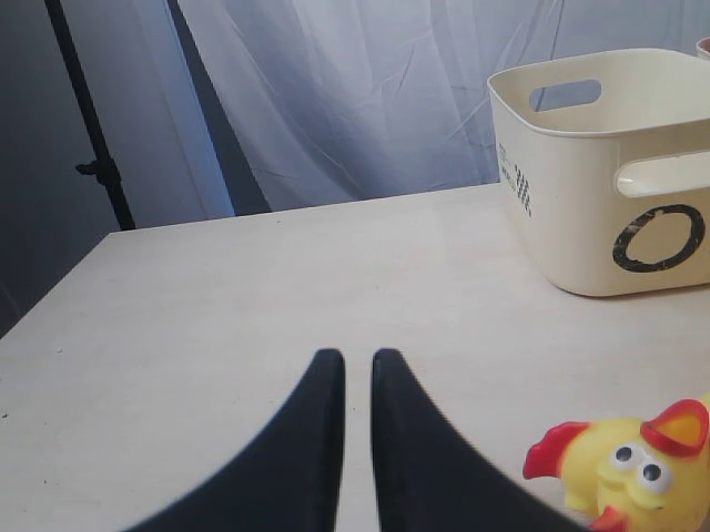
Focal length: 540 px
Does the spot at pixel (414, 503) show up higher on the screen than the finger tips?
No.
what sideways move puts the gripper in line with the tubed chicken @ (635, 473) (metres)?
0.116 metres right.
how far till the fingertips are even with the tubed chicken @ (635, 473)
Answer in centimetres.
Around 8.1 centimetres.
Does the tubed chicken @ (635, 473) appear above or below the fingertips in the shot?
Below.
